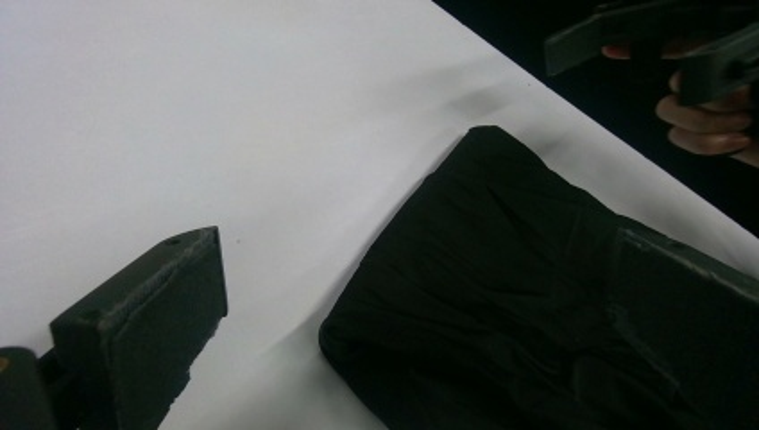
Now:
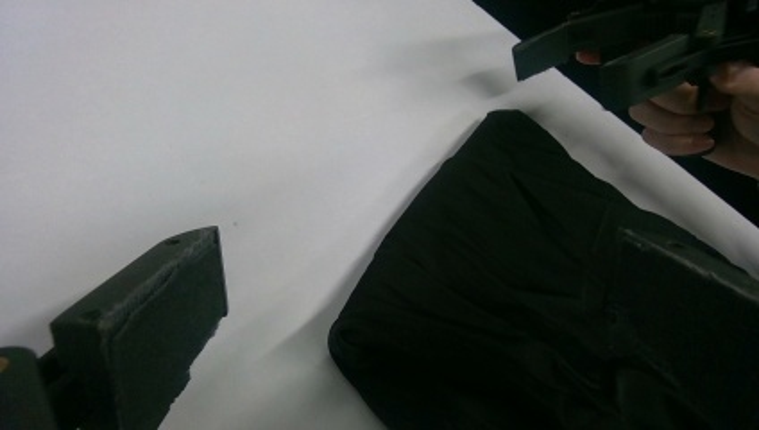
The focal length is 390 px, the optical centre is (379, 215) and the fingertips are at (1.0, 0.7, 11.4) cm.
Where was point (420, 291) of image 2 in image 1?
[399, 294]
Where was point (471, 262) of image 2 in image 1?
[447, 267]
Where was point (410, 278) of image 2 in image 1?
[391, 283]
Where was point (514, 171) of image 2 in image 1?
[491, 182]
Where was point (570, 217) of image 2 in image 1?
[544, 224]
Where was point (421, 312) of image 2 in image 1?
[400, 312]
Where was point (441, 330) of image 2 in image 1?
[417, 327]
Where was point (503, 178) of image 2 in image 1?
[481, 190]
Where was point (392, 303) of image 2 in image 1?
[374, 305]
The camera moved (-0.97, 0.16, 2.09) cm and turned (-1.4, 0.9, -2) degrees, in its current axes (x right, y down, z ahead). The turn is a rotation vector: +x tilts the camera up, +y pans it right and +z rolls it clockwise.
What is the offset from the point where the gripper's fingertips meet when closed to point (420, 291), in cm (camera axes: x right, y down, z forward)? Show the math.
Match in image 1: (399, 294)
Lens distortion: small
With the camera's turn undone = (399, 294) rotated by (1.4, -0.9, 2) degrees = (390, 285)
Shift in x = 390 - 420 = -30 px
Pixels from centre = 390 - 379 = 11 px
Depth = (focal length · move right - pixels from centre · move ahead) / shift = (390 · (-0.97) - 11 · 2.09) / (-30) = (-378.3 - 22.99) / (-30) = -401.29 / (-30) = 13.4 cm
Right of the camera = (x - centre x) · depth / focal length = (420 - 379) · 13.4 / 390 = 1.4 cm
Down from the camera = (y - centre y) · depth / focal length = (291 - 215) · 13.4 / 390 = 2.6 cm
From the fingertips = (right, down, depth) - fingertips = (1.4, 2.6, 13.4) - (1.0, 0.7, 11.4) = (0.4, 1.9, 2.0) cm
Would closing now pinch that exact spot? no
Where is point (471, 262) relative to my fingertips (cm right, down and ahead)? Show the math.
Match in image 1: (447, 267)
Lens distortion: small
With the camera's turn undone = (447, 267) rotated by (1.4, -0.9, 2) degrees = (439, 259)
Shift in x = 439 - 471 = -32 px
Pixels from centre = 439 - 379 = 60 px
Depth = (focal length · move right - pixels from centre · move ahead) / shift = (390 · (-0.97) - 60 · 2.09) / (-32) = (-378.3 - 125.4) / (-32) = -503.7 / (-32) = 15.7 cm
Right of the camera = (x - centre x) · depth / focal length = (471 - 379) · 15.7 / 390 = 3.7 cm
Down from the camera = (y - centre y) · depth / focal length = (262 - 215) · 15.7 / 390 = 1.9 cm
From the fingertips = (right, down, depth) - fingertips = (3.7, 1.9, 15.7) - (1.0, 0.7, 11.4) = (2.7, 1.2, 4.3) cm
Would closing now pinch that exact spot? no
